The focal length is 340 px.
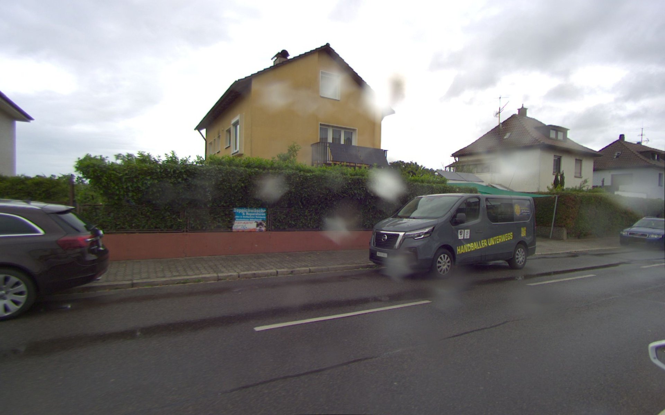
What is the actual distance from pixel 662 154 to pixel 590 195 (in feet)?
125

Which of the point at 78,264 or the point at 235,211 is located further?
the point at 235,211

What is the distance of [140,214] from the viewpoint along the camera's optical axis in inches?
330

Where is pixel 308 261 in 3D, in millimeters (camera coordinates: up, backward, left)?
(-1272, -8821, 688)

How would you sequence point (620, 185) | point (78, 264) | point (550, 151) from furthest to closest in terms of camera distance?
point (620, 185), point (550, 151), point (78, 264)

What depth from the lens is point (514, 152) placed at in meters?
29.0

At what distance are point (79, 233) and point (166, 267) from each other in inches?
99.8

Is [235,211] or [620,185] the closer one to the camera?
[235,211]

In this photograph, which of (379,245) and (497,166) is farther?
(497,166)

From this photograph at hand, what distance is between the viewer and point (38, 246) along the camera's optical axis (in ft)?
15.0

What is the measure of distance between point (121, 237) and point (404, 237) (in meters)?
6.53

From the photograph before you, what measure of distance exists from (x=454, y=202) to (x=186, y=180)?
653 centimetres

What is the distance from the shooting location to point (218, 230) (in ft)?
30.1

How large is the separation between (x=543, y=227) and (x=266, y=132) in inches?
624

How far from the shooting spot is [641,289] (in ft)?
22.2

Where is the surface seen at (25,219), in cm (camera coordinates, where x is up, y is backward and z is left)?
(-12, -460, 418)

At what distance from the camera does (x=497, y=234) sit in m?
8.81

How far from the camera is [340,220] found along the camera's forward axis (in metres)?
11.3

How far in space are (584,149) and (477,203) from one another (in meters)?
29.2

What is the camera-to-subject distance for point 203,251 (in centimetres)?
893

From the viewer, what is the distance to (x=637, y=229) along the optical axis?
1624cm

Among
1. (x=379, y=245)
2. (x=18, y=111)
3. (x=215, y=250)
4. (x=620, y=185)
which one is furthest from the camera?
(x=620, y=185)

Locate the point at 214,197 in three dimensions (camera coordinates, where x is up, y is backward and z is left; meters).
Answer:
(0.31, -9.14, 3.23)
